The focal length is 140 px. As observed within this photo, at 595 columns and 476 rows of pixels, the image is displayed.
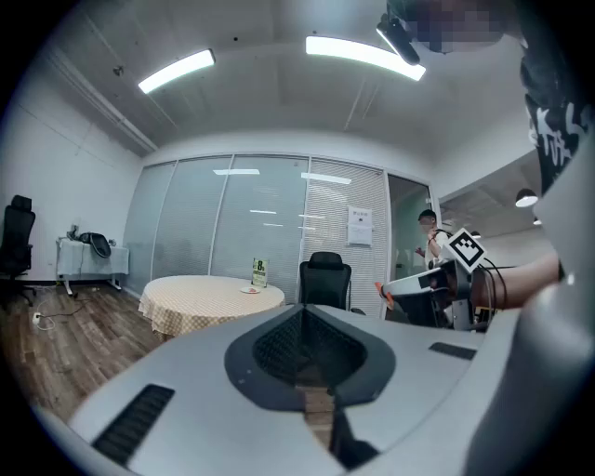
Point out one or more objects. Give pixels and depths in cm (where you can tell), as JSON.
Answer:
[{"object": "person", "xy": [429, 232]}, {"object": "small plate", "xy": [248, 290], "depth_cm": 98.8}, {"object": "green sign", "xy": [260, 272], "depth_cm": 121.7}]

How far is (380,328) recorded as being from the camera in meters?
0.07

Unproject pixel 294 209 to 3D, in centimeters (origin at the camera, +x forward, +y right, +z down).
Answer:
(168.4, -5.8, -33.4)

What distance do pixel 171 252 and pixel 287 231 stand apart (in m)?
1.66

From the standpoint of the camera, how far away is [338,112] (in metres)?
1.91

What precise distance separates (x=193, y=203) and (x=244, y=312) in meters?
1.80

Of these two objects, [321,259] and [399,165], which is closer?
[321,259]

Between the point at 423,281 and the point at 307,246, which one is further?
the point at 307,246

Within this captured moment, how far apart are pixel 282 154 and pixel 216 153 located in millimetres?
1027

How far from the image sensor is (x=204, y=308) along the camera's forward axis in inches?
22.28

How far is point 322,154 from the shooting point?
179.4 cm

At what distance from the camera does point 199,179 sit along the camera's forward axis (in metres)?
1.73

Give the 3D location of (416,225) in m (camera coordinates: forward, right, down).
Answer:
(1.766, 1.773, -0.176)

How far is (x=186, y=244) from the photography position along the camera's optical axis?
1.57m

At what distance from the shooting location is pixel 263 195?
170.4 centimetres

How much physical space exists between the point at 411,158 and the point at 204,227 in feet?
11.10

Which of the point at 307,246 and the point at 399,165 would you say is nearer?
the point at 307,246

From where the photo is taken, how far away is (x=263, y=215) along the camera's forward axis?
1664mm
